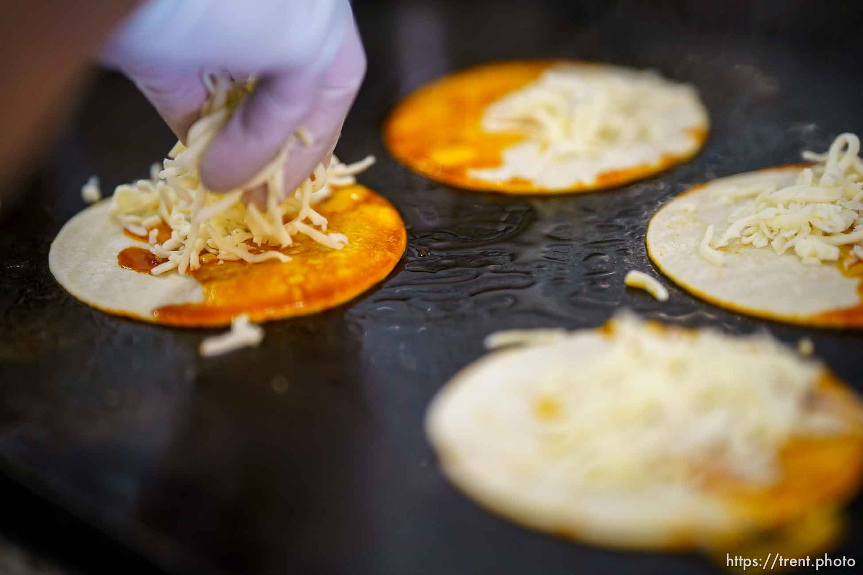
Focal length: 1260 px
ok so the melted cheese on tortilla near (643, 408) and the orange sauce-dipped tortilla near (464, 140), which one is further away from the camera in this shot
the orange sauce-dipped tortilla

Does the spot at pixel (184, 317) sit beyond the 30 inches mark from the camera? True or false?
false

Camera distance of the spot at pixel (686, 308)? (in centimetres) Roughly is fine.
around 38 centimetres

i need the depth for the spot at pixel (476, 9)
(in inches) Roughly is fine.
around 27 inches

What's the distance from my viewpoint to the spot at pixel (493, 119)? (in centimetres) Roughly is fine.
around 53 centimetres

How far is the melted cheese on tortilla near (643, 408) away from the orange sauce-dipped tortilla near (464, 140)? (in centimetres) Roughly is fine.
around 22 centimetres

